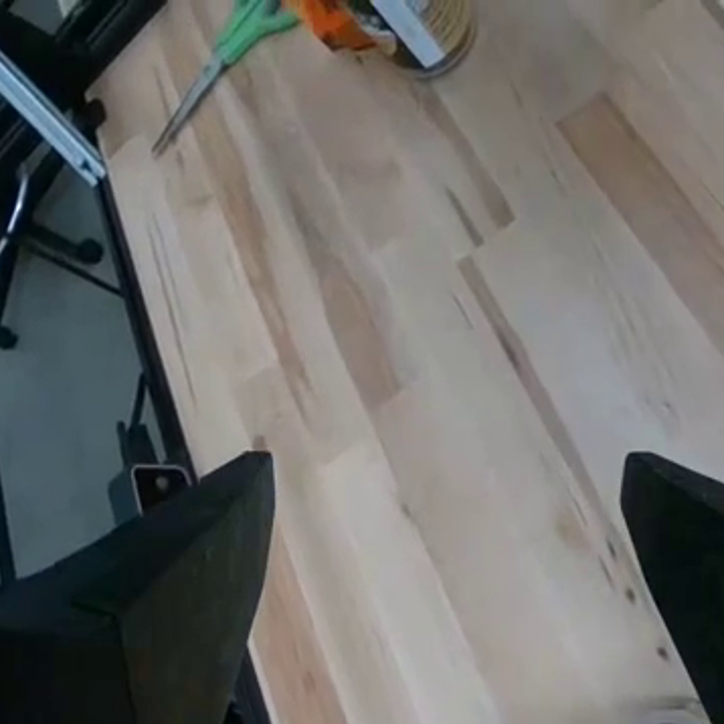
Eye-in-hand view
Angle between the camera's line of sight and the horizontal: 55 degrees
